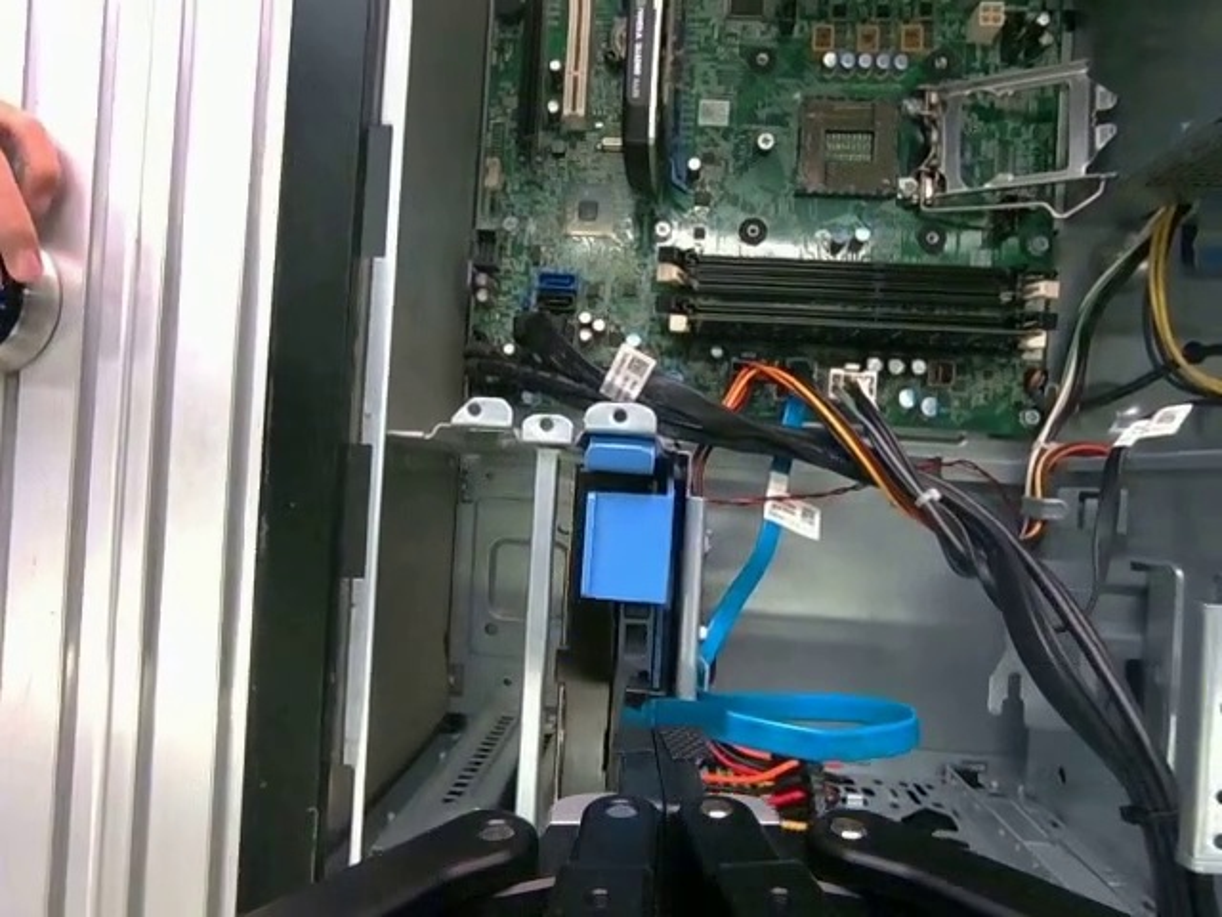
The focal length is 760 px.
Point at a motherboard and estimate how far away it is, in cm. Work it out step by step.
Pixel: (804, 186)
Edges: (482, 178), (1055, 223)
Apparent span = sqrt((1055 - 482)^2 + (223 - 178)^2) = 575 px
Real span ≈ 24.2 cm
Distance = focal length * real span / apparent span = 760 * 24.2 / 575 = 32.0 cm
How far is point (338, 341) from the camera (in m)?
0.17
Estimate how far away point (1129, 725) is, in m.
0.21
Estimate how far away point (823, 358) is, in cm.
31.2
